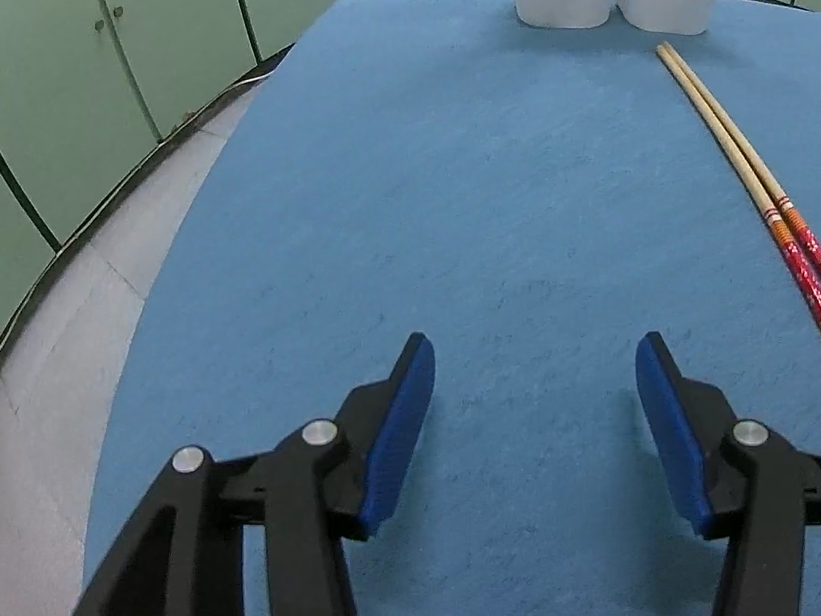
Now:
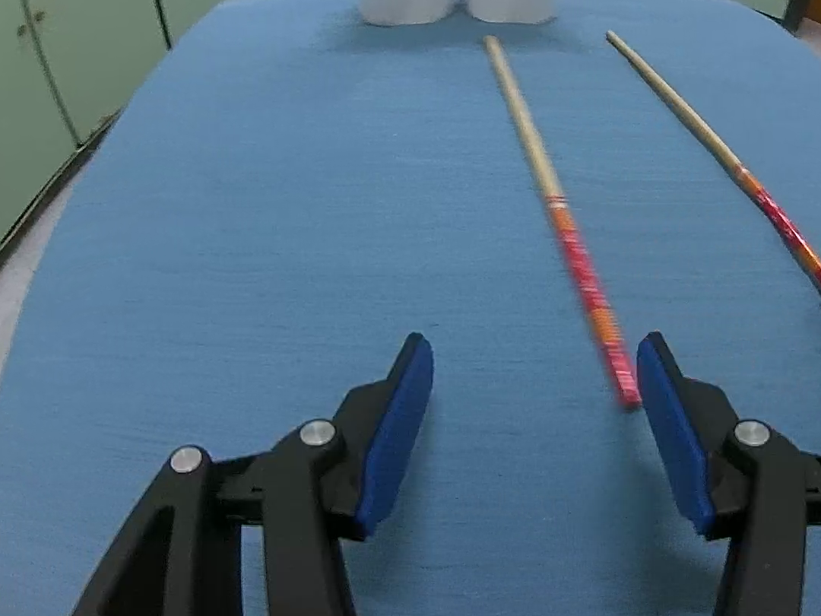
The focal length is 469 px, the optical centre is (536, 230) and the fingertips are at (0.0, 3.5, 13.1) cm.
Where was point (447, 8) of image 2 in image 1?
[605, 14]
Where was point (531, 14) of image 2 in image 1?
[690, 25]
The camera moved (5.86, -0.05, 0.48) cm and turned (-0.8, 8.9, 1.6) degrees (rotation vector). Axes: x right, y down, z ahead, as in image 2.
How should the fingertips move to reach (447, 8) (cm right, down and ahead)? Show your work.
Same point in image 1: (605, 14)
Lens distortion: too large to triangulate
Depth ≈ 29.8 cm
Right of the camera ≈ -6.2 cm
Down from the camera ≈ -15.5 cm
Offset = (right, down, depth) − fingertips = (-6.2, -15.5, 29.8) − (0.0, 3.5, 13.1) = (-6.2, -19.0, 16.7) cm
Between the fingers? no
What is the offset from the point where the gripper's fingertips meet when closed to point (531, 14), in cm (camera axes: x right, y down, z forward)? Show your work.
Same point in image 1: (690, 25)
Lens distortion: too large to triangulate
Depth ≈ 30.3 cm
Right of the camera ≈ -0.3 cm
Down from the camera ≈ -15.1 cm
Offset = (right, down, depth) − fingertips = (-0.3, -15.1, 30.3) − (0.0, 3.5, 13.1) = (-0.3, -18.6, 17.2) cm
Between the fingers? no
